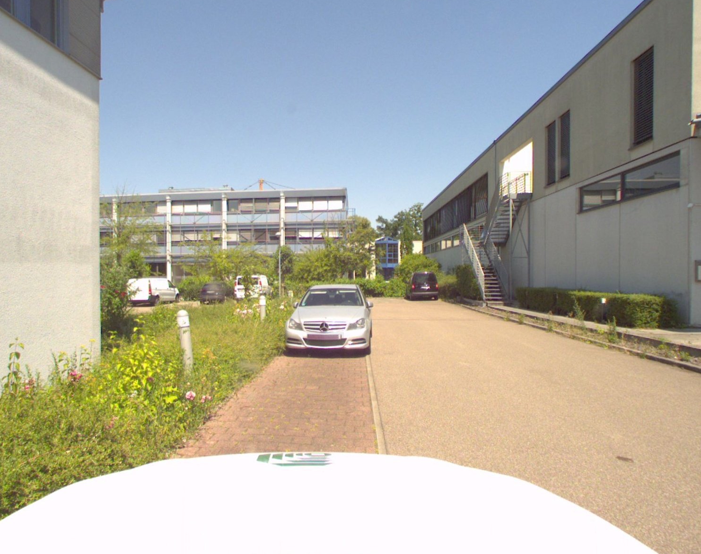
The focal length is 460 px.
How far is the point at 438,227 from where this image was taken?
49.2 metres

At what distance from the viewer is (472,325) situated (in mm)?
15642

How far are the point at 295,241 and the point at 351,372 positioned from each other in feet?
147

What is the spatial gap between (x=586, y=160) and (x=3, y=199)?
1826 cm

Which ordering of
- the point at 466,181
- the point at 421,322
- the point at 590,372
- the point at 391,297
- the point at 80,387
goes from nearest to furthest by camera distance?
the point at 80,387 < the point at 590,372 < the point at 421,322 < the point at 391,297 < the point at 466,181

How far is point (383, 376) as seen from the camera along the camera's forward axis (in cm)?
739

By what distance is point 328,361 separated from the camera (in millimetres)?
8630

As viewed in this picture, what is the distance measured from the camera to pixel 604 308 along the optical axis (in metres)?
14.5

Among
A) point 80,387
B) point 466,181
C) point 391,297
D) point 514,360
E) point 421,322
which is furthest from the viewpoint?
point 466,181

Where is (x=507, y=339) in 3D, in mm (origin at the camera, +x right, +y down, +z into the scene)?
(3787, 1548, 12093)

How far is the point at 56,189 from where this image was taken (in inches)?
341

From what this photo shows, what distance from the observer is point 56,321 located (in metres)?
8.69

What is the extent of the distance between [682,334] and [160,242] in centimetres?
4333

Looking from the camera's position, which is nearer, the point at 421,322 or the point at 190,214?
the point at 421,322

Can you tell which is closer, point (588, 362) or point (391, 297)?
point (588, 362)

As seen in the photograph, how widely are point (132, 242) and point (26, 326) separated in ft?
128

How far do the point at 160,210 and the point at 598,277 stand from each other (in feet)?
134

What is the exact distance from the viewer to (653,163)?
14.4m

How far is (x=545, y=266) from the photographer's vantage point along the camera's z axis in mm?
21824

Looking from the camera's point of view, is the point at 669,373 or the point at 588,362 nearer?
the point at 669,373

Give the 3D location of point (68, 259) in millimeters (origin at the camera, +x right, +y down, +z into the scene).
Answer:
(-6067, -359, 9080)

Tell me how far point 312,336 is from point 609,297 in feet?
30.9

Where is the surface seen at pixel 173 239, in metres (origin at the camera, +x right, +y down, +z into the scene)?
(-18.73, -3.91, 45.90)
